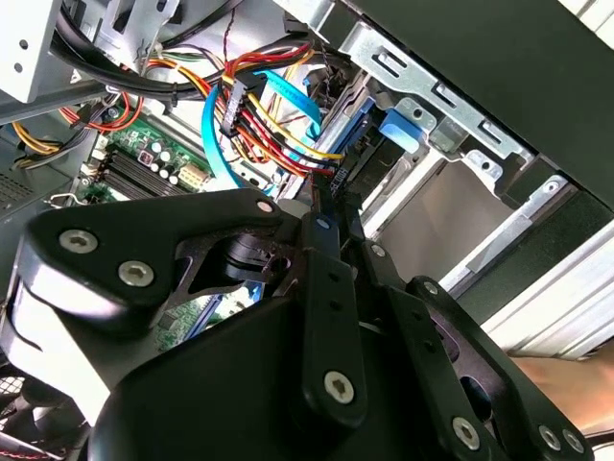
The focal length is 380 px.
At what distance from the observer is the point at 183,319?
415 millimetres

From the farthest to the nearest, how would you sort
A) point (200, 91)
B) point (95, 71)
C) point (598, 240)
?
point (598, 240) → point (200, 91) → point (95, 71)

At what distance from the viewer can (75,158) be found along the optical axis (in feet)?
1.144

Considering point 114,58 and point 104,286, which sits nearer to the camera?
point 104,286

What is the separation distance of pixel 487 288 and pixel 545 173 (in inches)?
2.10

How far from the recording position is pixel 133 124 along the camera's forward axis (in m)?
0.315

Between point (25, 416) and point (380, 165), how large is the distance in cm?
35.6

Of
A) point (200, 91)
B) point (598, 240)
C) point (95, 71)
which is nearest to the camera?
point (95, 71)

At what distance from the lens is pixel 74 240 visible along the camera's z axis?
7.0 centimetres

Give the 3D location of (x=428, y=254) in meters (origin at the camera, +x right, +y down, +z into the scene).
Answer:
(0.075, 0.016, 0.233)

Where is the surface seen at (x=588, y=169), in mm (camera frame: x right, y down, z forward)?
(104, -22, 138)

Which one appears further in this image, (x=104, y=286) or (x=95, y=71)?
(x=95, y=71)

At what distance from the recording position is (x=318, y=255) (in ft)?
0.319

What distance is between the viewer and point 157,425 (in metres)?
0.053

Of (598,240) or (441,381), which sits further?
(598,240)

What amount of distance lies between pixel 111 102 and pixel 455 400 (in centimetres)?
31.5

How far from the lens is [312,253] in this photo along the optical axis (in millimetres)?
97

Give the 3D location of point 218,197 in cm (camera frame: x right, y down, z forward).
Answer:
(-2.4, -0.9, 10.5)

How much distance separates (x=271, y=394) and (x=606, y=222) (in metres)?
0.150

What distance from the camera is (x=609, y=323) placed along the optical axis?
37.9 cm

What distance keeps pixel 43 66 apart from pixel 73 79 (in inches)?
4.33

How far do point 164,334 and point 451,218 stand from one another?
341 millimetres

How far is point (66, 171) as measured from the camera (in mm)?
355
